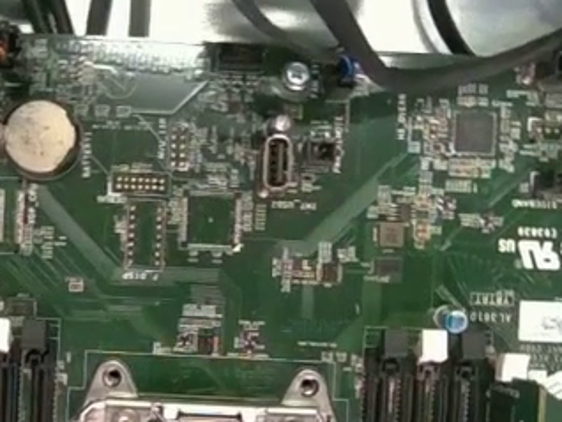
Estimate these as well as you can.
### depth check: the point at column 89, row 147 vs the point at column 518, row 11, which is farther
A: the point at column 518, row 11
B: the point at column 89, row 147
A

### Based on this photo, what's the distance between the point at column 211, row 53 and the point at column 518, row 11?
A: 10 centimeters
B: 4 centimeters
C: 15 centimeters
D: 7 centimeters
A

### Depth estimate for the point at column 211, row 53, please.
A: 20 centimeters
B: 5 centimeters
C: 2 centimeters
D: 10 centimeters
A

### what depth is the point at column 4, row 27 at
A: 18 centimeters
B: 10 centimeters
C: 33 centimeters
A

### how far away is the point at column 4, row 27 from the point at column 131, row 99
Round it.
4 centimeters

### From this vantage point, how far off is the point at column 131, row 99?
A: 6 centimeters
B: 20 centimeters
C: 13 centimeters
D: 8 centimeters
B

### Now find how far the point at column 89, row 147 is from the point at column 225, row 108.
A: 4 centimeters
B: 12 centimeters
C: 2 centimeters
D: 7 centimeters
A

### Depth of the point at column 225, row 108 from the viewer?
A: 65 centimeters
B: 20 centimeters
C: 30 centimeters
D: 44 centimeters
B

